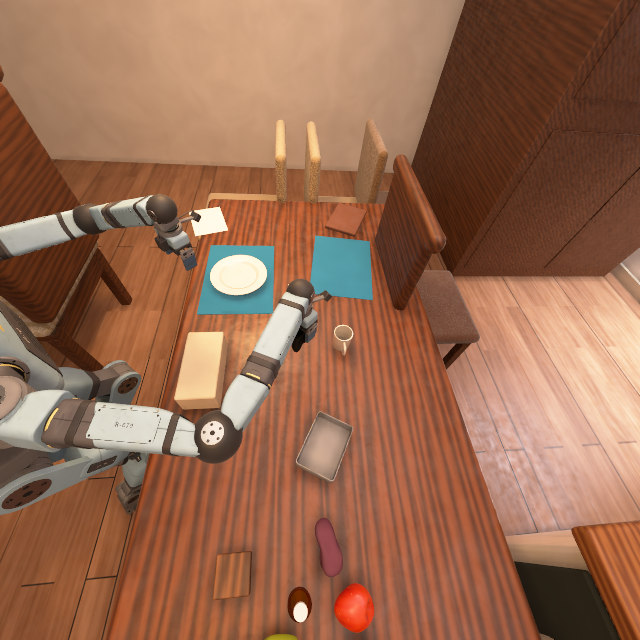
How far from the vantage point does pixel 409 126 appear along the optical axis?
3.238 m

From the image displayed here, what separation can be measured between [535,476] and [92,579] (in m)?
2.319

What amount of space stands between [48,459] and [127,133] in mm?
3409

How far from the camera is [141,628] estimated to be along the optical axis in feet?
2.361

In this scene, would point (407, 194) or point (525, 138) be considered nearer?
point (407, 194)

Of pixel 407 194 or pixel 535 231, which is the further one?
pixel 535 231

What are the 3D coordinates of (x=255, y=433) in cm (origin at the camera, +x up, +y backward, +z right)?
(-38.2, -100.3, -21.7)

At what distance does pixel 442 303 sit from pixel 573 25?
1507mm

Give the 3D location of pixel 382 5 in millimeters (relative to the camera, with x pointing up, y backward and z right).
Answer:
(2609, -2468, 518)

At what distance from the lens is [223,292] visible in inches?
51.86

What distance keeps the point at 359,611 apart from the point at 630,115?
8.666ft

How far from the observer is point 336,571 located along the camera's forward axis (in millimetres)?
766

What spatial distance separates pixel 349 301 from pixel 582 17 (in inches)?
70.66

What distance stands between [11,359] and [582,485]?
258.5 cm

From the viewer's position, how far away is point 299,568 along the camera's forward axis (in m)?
0.808

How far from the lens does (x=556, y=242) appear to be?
7.868 feet

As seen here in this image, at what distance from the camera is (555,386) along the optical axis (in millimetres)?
2091

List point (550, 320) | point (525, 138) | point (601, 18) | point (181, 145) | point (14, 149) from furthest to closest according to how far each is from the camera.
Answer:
point (181, 145) → point (550, 320) → point (525, 138) → point (601, 18) → point (14, 149)

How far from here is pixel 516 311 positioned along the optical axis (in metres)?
2.476

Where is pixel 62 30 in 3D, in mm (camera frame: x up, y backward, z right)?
(2378, -2444, -2115)

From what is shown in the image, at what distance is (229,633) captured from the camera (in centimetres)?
72.7

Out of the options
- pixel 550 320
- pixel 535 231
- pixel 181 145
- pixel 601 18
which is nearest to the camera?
pixel 601 18

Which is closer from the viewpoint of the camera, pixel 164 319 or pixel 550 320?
pixel 164 319
